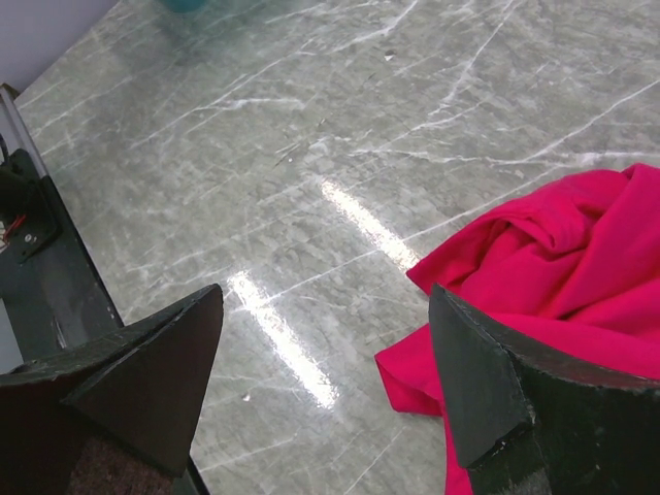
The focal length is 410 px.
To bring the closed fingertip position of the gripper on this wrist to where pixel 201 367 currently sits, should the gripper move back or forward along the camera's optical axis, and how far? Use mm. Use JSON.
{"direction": "back", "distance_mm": 23}

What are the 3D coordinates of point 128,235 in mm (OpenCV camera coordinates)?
(-251, -12, 482)

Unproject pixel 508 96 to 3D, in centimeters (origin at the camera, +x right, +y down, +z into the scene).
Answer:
(16.3, -14.3, 38.6)

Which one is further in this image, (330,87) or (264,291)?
(330,87)

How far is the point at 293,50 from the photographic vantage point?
1.647 feet

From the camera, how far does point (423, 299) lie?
13.56 inches

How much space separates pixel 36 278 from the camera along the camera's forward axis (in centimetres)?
49.9

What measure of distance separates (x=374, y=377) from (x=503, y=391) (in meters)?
0.267

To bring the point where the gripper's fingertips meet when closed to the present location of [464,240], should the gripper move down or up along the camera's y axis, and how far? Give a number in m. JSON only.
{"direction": "up", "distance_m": 0.022}

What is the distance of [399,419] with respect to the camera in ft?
1.044

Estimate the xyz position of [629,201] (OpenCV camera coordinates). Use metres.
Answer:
(0.179, -0.027, 0.246)

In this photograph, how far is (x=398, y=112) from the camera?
1.375 feet

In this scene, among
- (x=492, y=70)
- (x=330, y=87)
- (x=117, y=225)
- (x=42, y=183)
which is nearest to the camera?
(x=492, y=70)

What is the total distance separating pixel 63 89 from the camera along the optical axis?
64.3cm

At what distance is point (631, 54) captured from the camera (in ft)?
1.188

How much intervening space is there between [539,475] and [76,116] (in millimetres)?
725

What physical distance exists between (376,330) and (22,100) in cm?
72.0

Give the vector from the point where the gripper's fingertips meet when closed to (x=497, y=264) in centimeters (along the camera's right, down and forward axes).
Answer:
(10.8, -0.6, 11.2)

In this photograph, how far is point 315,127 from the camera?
1.468ft

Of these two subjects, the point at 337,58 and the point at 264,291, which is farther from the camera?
the point at 337,58

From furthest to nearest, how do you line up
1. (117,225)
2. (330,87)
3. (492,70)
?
(117,225)
(330,87)
(492,70)

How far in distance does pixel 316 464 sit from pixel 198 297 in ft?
0.836

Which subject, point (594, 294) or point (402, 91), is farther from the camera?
point (402, 91)

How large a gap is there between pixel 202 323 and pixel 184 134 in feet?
1.464

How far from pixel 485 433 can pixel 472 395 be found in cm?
1.0

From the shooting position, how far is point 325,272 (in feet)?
1.253

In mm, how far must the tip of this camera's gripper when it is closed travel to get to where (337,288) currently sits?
225
